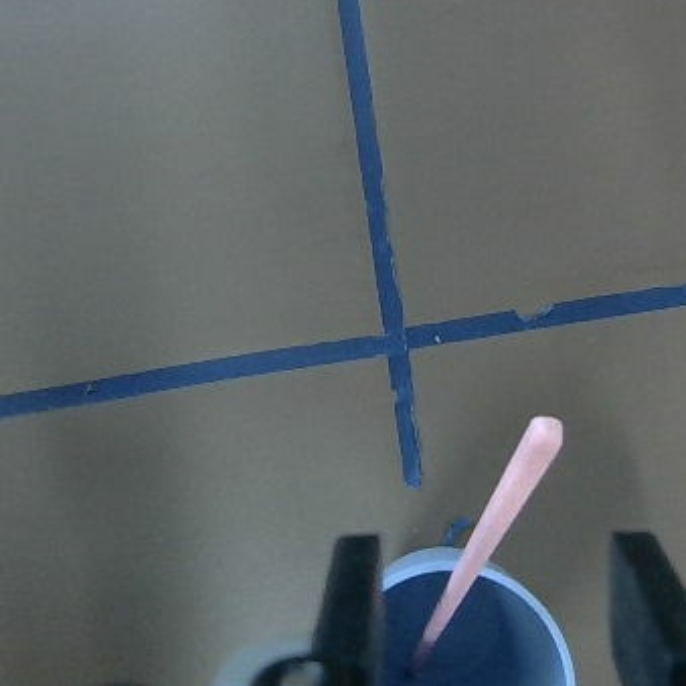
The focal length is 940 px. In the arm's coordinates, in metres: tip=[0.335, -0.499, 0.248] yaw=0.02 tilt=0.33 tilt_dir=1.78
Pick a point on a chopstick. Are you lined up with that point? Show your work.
Chopstick: pixel (494, 531)
Going straight down, the gripper lands at: (495, 538)
Gap right in the image ~ 0.000 m
Gap up in the image ~ 0.002 m
Image right, in the arm's axes = (cos(yaw), sin(yaw)) = (cos(0.02), sin(0.02)) = (1.000, 0.020)
Image up, in the arm's axes = (-sin(yaw), cos(yaw)) = (-0.020, 1.000)
Move = gap right * image right + gap up * image up = 0.000 * (1.000, 0.020) + 0.002 * (-0.020, 1.000) = (0.000, 0.002) m
Goal = tip + move = (0.335, -0.499) + (0.000, 0.002) = (0.335, -0.497) m
Length of the move = sqrt(0.000**2 + 0.002**2) = 0.002 m
Lined up (within 0.02 m)? 0.002 < 0.02, so yes
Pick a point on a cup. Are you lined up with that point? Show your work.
Cup: pixel (472, 674)
Going straight down, the gripper lands at: (495, 538)
Gap right in the image ~ -0.012 m
Gap up in the image ~ -0.066 m
Image right, in the arm's axes = (cos(yaw), sin(yaw)) = (cos(0.02), sin(0.02)) = (1.000, 0.020)
Image up, in the arm's axes = (-sin(yaw), cos(yaw)) = (-0.020, 1.000)
Move = gap right * image right + gap up * image up = -0.012 * (1.000, 0.020) + (-0.066) * (-0.020, 1.000) = (-0.011, -0.066) m
Goal = tip + move = (0.335, -0.499) + (-0.011, -0.066) = (0.324, -0.565) m
Length of the move = sqrt((-0.011)**2 + (-0.066)**2) = 0.067 m
Lined up (within 0.02 m)? 0.067 >= 0.02, so no
